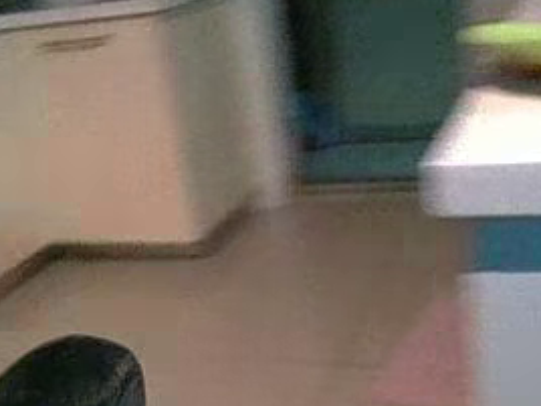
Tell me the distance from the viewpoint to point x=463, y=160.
~47.9cm
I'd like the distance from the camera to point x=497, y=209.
~47.5cm
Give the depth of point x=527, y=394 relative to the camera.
~53.5cm
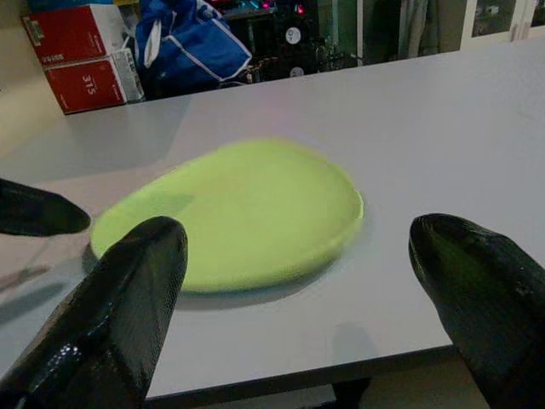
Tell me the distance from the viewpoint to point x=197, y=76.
~86.1cm
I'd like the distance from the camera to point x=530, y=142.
~34.4cm
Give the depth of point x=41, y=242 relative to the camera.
~31.0cm
